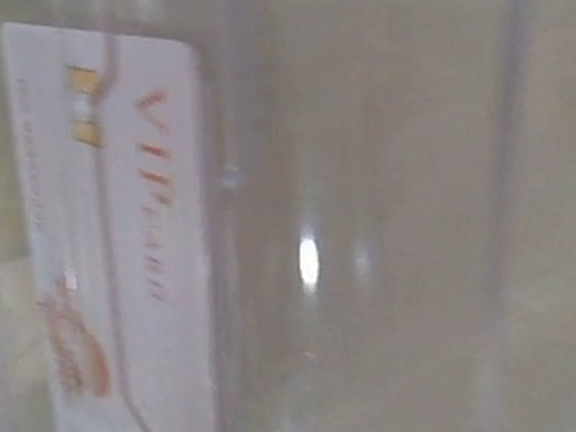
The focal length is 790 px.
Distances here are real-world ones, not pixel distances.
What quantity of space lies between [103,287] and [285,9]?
0.06 m

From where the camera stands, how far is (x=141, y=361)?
0.395 feet

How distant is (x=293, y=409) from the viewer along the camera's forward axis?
0.571 ft

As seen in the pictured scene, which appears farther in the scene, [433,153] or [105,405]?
[433,153]

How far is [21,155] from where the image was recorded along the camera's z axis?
135 mm

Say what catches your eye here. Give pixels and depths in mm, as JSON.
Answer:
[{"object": "white credit card", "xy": [121, 275], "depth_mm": 118}]

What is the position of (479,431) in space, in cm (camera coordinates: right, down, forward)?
(4.5, 5.1, 18.9)

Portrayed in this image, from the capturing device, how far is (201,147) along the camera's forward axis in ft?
0.32

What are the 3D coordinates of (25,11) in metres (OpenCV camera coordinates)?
(-0.046, -0.036, 0.135)

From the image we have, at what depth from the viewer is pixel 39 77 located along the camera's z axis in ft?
0.40

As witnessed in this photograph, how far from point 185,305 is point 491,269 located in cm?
9.0

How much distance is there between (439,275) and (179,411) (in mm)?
77

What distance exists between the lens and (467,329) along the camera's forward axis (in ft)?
0.59

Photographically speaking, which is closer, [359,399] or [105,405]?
[105,405]

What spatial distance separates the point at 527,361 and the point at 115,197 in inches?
4.52

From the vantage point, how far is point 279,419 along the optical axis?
0.17 meters

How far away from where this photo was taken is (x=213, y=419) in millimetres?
110
